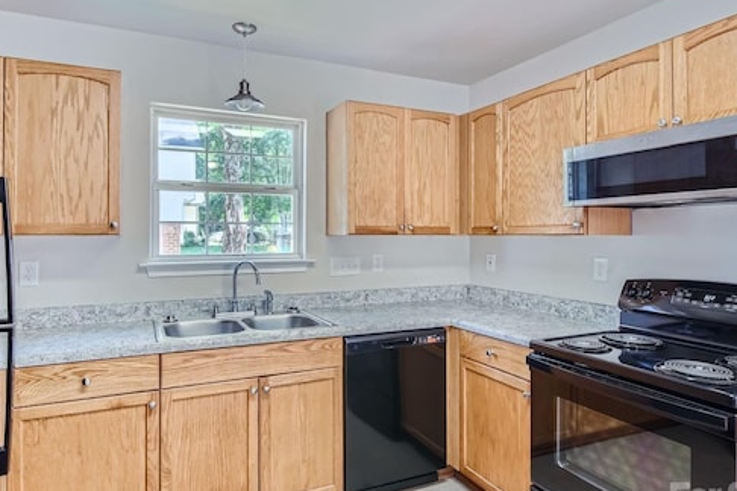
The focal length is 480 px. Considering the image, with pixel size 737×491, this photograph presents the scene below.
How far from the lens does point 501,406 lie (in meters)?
2.37

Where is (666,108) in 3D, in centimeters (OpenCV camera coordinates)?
(118, -55, 199)

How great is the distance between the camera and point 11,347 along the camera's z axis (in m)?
1.63

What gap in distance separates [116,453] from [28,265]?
1041mm

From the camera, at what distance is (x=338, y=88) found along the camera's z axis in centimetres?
307

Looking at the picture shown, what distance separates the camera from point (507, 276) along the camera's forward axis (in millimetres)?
3224

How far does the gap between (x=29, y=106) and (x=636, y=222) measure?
9.35 feet

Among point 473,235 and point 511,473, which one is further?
point 473,235

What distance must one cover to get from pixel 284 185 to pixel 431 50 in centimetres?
118

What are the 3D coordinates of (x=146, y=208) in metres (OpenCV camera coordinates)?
(-1.21, -0.20, 2.54)

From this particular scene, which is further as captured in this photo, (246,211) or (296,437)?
(246,211)

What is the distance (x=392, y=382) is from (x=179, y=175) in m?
1.64

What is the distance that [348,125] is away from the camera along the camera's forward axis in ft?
9.05

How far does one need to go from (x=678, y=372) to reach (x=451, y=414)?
1293 millimetres

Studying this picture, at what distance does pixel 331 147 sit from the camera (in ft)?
9.70

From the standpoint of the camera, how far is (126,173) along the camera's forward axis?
98.1 inches

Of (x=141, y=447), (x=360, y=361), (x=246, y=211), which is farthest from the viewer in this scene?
(x=246, y=211)

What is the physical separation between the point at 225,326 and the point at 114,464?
2.79 feet

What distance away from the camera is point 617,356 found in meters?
1.86

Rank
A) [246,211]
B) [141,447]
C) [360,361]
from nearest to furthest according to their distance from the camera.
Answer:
[141,447]
[360,361]
[246,211]

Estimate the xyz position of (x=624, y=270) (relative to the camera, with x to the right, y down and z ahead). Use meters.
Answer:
(1.28, 0.13, 2.50)

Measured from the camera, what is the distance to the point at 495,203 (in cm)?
287

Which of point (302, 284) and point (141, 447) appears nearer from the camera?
point (141, 447)
